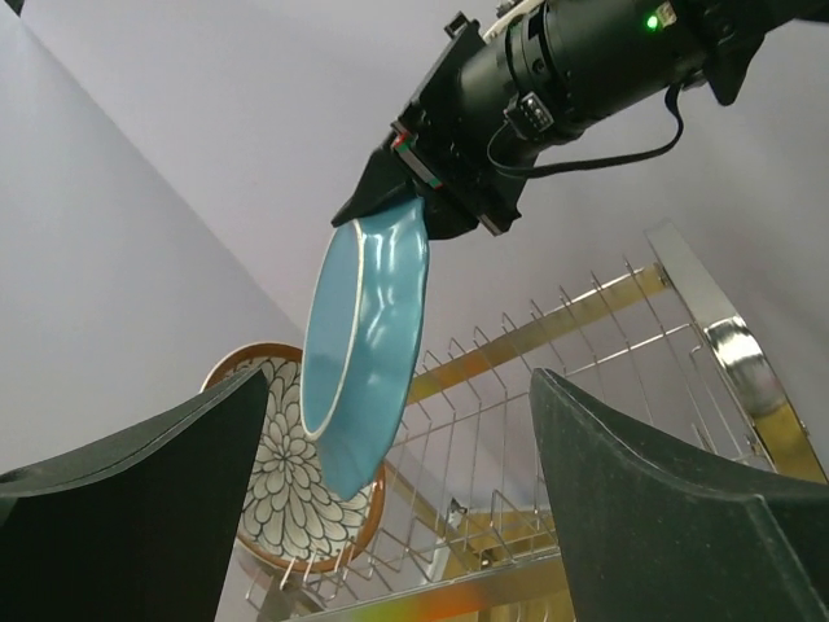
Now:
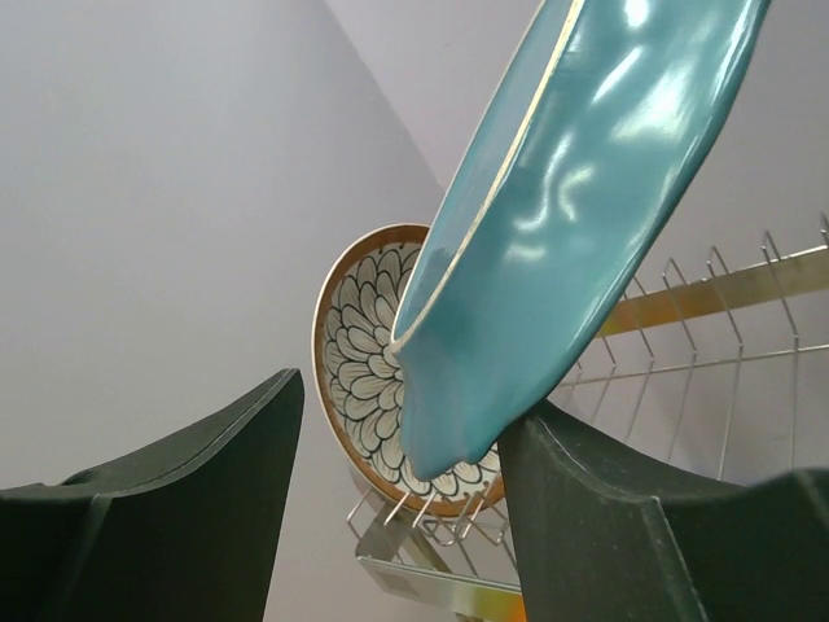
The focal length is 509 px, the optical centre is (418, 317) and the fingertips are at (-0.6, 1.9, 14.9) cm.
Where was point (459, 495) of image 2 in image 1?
[332, 553]
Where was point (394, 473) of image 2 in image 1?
[278, 548]
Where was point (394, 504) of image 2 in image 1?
[283, 572]
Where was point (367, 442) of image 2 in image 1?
[251, 528]
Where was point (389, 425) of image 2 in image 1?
[265, 511]
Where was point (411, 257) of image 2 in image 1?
[282, 367]
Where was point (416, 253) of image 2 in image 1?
[287, 366]
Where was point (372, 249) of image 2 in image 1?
[243, 360]
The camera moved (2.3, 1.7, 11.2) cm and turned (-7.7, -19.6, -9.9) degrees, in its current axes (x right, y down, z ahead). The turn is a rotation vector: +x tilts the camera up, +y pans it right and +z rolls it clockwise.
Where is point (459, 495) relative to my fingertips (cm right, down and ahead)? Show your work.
In image 1: (332, 553)
Lens distortion: small
With the camera's turn undone = (332, 553) rotated by (7.7, 19.6, 9.9) degrees = (476, 470)
Disparity in y = 470 - 495 = -25 px
Pixels from centre = 470 - 317 = 153 px
Depth = (focal length · move down - pixels from centre · move ahead) / disparity = (509 · 1.7 - 153 · 11.2) / (-25) = (865.3 - 1713.6) / (-25) = -848.3 / (-25) = 33.9 cm
Right of the camera = (x - centre x) · depth / focal length = (459 - 418) · 33.9 / 509 = 2.7 cm
Down from the camera = (y - centre y) · depth / focal length = (495 - 317) · 33.9 / 509 = 11.9 cm
From the fingertips = (right, down, depth) - fingertips = (2.7, 11.9, 33.9) - (-0.6, 1.9, 14.9) = (3.3, 10.0, 19.0) cm
Would the fingertips close on that exact spot? no
